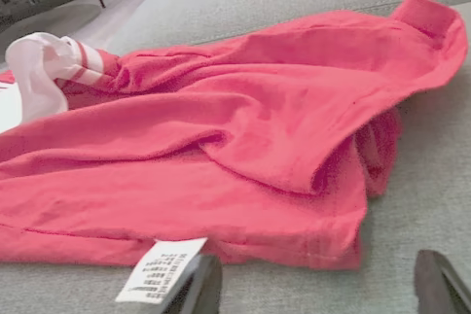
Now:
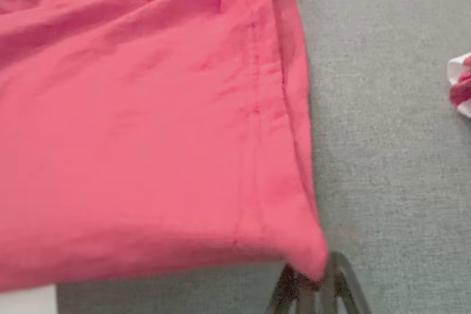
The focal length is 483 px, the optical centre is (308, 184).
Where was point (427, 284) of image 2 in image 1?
out of view
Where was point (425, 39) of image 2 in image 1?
out of view
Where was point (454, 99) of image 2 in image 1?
out of view
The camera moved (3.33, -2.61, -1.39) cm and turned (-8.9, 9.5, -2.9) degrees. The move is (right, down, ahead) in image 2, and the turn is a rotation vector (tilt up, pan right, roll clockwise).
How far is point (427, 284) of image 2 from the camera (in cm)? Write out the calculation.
In image 1: out of view, so can't triangulate
Depth by eye ≈ 17.9 cm
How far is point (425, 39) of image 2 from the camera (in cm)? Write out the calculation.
In image 1: out of view, so can't triangulate
Depth by eye ≈ 28.5 cm
